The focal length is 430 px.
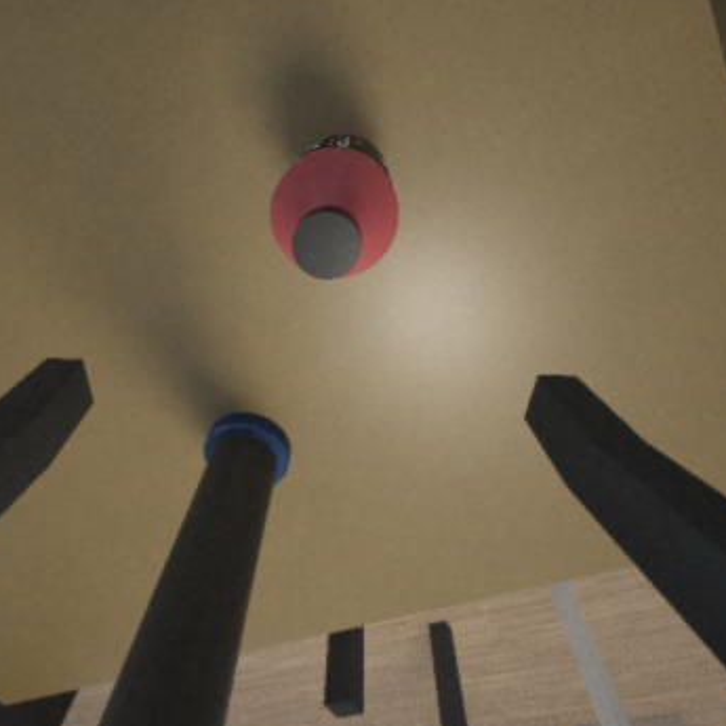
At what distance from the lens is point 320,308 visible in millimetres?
370

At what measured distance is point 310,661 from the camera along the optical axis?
238.7 centimetres

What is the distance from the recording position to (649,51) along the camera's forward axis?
27.5 cm

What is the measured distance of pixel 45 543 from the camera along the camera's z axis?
1.837 feet

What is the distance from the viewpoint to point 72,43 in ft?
0.813

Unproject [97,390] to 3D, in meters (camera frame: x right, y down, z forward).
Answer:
(-0.284, 0.025, 0.419)

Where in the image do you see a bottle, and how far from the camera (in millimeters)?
(331, 228), 173 millimeters

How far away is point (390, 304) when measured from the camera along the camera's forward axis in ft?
1.212

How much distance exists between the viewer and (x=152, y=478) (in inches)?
19.23

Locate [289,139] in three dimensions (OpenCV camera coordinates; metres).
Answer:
(-0.059, -0.168, 0.292)

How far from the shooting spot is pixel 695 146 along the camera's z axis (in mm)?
309

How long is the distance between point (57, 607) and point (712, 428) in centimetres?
84.6
